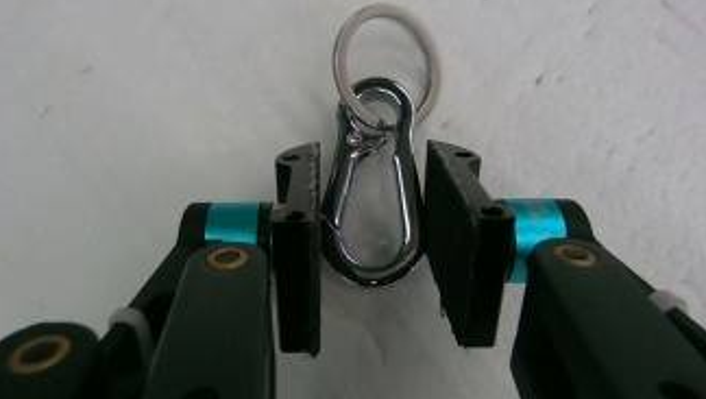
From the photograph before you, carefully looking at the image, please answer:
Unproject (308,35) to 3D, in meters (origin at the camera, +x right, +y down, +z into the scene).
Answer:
(-0.012, -0.044, 0.127)

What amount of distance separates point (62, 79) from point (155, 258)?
0.184ft

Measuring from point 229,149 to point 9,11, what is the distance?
0.08m

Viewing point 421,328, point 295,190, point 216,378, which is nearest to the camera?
point 216,378

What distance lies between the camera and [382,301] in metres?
0.11

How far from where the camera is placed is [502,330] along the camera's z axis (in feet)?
0.34

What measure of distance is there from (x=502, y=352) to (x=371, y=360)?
2.9 cm

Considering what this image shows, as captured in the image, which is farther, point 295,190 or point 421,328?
point 421,328

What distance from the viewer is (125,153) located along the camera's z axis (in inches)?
4.57

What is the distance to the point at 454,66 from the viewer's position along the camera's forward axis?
12.5 centimetres

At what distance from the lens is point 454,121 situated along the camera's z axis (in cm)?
12.0

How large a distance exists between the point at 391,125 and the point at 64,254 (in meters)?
0.08

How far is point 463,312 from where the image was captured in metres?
0.08

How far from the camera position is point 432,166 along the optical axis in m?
0.10

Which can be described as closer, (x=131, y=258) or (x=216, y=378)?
(x=216, y=378)

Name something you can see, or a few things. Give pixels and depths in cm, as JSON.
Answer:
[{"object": "carabiner", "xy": [371, 197], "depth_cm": 10.4}]

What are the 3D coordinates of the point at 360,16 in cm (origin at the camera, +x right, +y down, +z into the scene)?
(0.2, -4.9, 12.7)

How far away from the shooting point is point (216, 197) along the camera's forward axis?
0.11 meters
